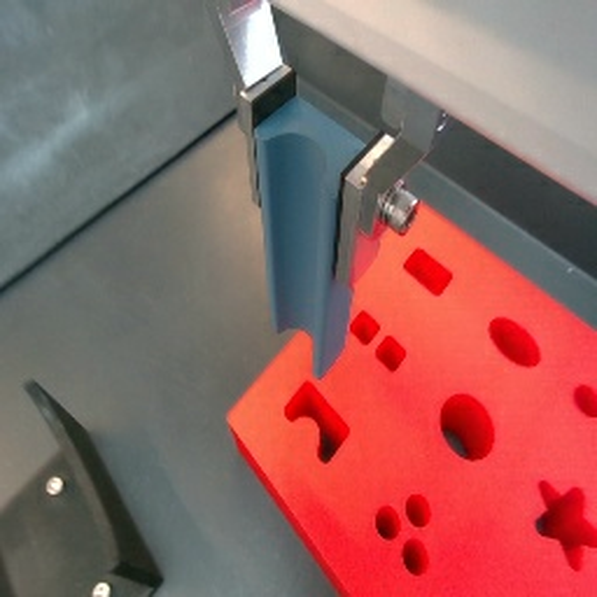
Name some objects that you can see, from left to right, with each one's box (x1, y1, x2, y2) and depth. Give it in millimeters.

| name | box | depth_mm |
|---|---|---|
| black metal bracket | [0, 382, 161, 597] | 266 |
| red board with holes | [229, 210, 597, 597] | 283 |

